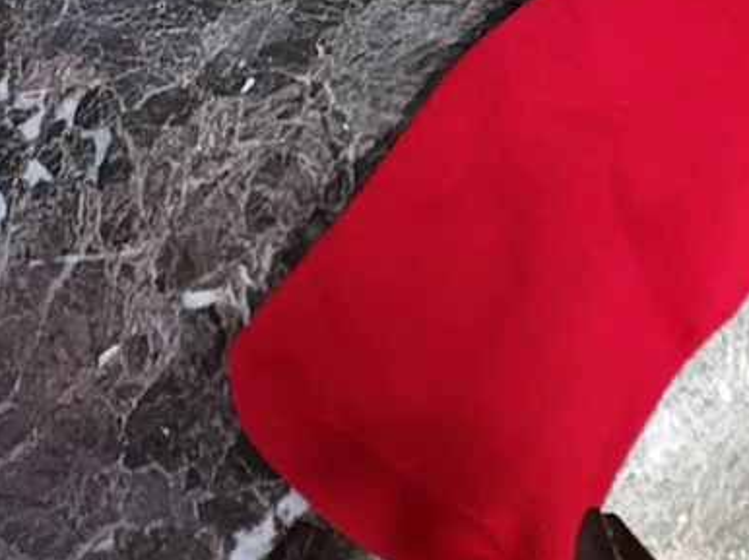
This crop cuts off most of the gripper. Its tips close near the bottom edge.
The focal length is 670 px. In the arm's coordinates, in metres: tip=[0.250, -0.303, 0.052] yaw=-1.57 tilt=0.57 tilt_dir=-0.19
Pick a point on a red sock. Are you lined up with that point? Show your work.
Red sock: pixel (455, 376)
Spot straight below the gripper: (436, 487)
Offset right in the picture ~ 0.004 m
Offset up in the picture ~ 0.022 m
Picture right, in the arm's axes = (cos(yaw), sin(yaw)) = (cos(-1.57), sin(-1.57)) = (0.001, -1.000)
Picture up, in the arm's axes = (-sin(yaw), cos(yaw)) = (1.000, 0.001)
Move = offset right * picture right + offset up * picture up = 0.004 * (0.001, -1.000) + 0.022 * (1.000, 0.001) = (0.022, -0.004) m
Target = tip + move = (0.250, -0.303) + (0.022, -0.004) = (0.272, -0.307) m
Length of the move = sqrt(0.022**2 + (-0.004)**2) = 0.022 m
Lined up (within 0.02 m)? 0.022 >= 0.02, so no
